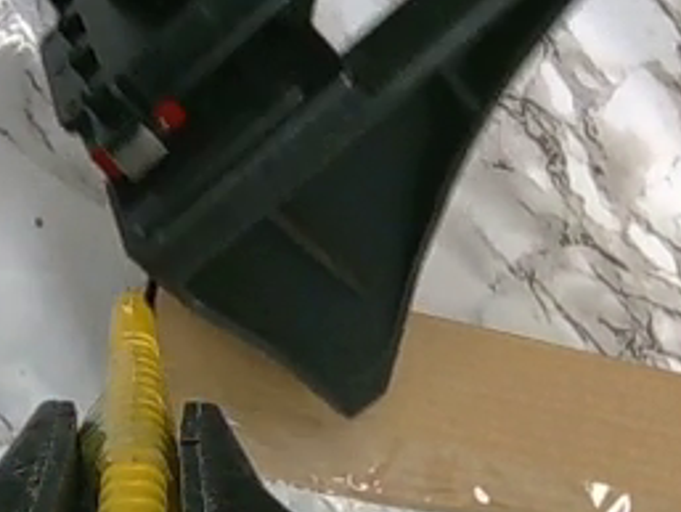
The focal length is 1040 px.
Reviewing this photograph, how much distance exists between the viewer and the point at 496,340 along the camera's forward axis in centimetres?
28.5

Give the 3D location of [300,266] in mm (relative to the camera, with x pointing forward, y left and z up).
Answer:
(209, 8, -2)

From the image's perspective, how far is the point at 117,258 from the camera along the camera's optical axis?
0.353 meters

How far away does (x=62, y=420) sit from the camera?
134mm

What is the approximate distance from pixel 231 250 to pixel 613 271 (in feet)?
0.760

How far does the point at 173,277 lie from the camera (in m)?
0.184

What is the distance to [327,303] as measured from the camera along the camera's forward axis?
0.715 feet

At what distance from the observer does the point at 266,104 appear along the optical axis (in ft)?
0.585

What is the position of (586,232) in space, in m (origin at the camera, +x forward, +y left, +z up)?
(0.396, -0.088, 0.008)

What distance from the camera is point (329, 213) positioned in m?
0.205

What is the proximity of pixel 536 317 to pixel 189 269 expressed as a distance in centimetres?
22.6

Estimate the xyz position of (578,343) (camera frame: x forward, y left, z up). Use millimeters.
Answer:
(391, -84, -32)

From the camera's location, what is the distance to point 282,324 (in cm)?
21.5

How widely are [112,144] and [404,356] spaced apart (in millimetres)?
117

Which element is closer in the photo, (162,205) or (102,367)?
(162,205)

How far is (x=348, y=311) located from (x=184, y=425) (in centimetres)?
9.3

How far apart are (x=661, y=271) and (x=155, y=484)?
31.6 cm

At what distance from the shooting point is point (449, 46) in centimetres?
17.4

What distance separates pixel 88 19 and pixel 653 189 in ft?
0.869
